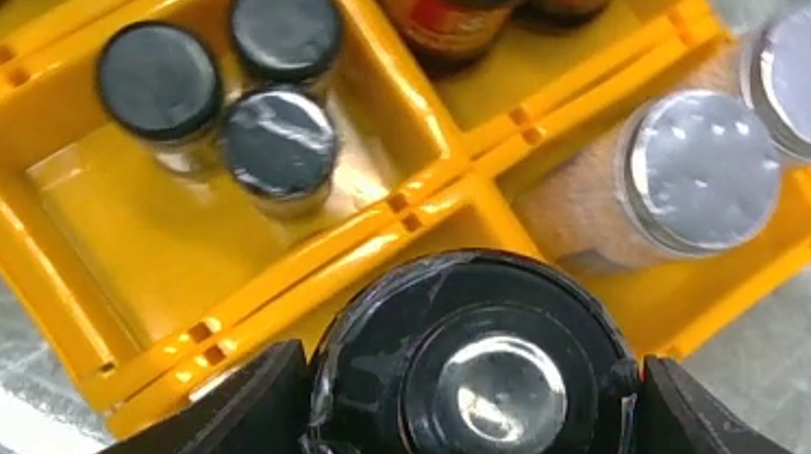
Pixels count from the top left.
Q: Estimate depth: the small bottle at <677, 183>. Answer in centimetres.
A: Close to 29 cm.
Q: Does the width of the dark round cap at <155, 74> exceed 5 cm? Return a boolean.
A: false
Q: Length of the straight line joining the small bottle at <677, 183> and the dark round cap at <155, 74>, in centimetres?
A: It comes to 18 cm.
